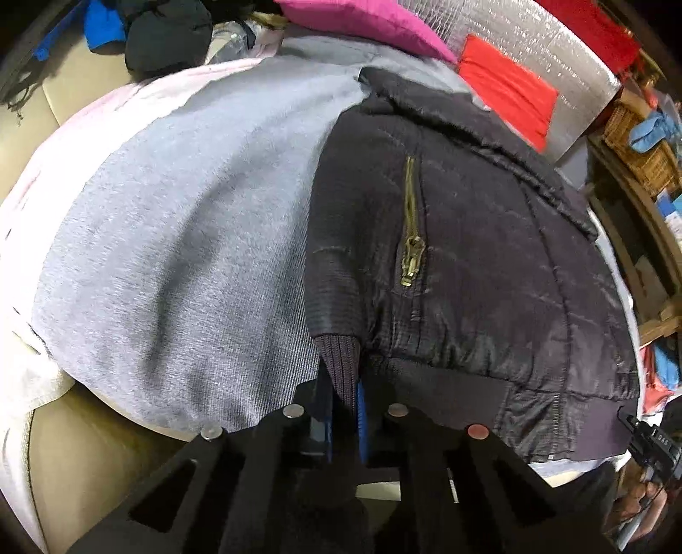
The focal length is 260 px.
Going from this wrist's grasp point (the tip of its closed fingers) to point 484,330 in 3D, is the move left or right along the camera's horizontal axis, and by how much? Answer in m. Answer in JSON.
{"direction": "right", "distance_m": 0.093}

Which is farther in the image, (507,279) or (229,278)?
(507,279)

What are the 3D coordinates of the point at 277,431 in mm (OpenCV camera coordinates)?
(-18, 41, 68)

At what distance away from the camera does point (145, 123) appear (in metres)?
0.185

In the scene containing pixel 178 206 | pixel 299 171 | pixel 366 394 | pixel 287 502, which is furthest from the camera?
pixel 299 171

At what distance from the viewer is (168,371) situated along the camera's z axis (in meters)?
0.109

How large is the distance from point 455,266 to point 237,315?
138 mm

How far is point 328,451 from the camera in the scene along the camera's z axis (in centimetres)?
6.6

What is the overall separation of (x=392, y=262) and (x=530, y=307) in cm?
12.6

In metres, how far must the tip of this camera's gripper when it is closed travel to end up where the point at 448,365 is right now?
0.065

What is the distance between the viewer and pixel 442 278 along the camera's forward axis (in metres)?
0.157

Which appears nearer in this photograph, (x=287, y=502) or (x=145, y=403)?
(x=287, y=502)

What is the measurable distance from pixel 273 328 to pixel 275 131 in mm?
184

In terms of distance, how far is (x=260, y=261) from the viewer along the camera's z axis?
14.3 centimetres

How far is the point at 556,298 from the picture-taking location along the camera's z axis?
0.594ft

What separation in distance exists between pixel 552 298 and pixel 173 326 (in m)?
0.288

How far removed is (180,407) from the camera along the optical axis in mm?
105

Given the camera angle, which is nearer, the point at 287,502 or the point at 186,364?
the point at 287,502

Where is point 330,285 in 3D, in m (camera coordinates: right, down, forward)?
(-0.004, -0.003, 0.128)

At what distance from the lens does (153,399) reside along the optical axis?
0.102 meters

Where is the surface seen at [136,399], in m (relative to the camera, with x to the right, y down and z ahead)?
(-0.109, 0.058, 0.100)

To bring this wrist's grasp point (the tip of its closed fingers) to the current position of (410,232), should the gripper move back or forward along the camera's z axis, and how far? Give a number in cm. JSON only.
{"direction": "forward", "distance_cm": 3.3}

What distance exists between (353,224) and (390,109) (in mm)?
205

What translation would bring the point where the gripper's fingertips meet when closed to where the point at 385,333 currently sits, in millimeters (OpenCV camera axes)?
(25, -12, 6)

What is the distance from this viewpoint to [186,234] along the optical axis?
0.455 feet

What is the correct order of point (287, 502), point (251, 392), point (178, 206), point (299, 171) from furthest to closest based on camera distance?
point (299, 171) > point (178, 206) > point (251, 392) > point (287, 502)
